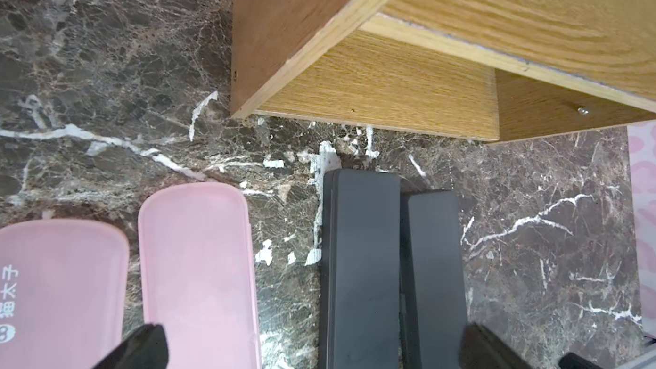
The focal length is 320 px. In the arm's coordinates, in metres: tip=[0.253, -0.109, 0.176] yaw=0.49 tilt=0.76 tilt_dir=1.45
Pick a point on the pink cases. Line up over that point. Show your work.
Pink cases: pixel (203, 271)
Going straight down, the gripper lands at: (212, 264)
Gap right in the picture ≈ -0.006 m
Gap up in the picture ≈ -0.005 m
Picture right, in the arm's axes = (cos(yaw), sin(yaw)) = (cos(0.49), sin(0.49)) = (0.882, 0.471)
Picture up, in the arm's axes = (-sin(yaw), cos(yaw)) = (-0.471, 0.882)
Move = gap right · picture right + gap up · picture up = -0.006 · (0.882, 0.471) + (-0.005) · (-0.471, 0.882) = (-0.003, -0.007) m
Goal = tip + move = (0.253, -0.109) + (-0.003, -0.007) = (0.250, -0.116) m
Distance to move = √((-0.003)² + (-0.007)²) = 0.008 m
Lined up before the move (within 0.02 m)? 0.008 < 0.02, so yes
